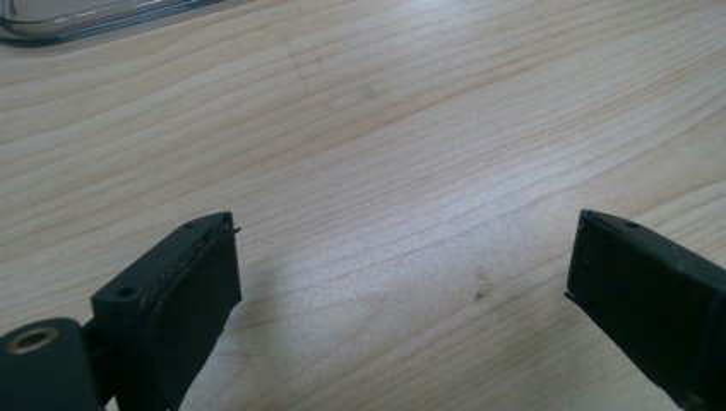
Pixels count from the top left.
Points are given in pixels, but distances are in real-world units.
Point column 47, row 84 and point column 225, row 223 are 12 centimetres apart.
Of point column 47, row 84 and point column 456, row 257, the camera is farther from point column 47, row 84.
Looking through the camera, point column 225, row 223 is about 8 centimetres away.
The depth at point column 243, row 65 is 15 centimetres.
